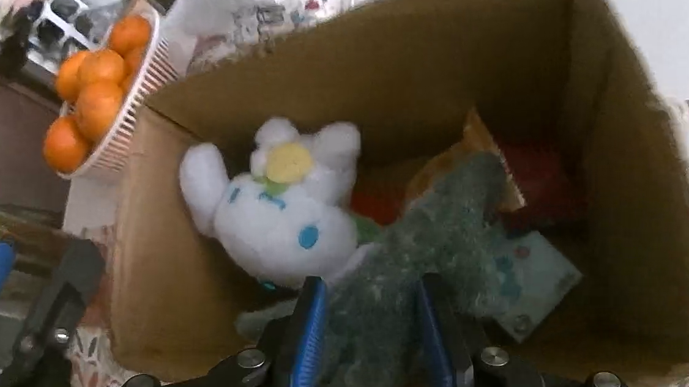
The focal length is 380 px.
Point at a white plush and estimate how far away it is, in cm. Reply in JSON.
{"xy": [280, 219], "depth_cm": 18.4}
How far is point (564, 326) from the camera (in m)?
0.189
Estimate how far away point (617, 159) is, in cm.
13.1
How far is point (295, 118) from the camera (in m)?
0.209
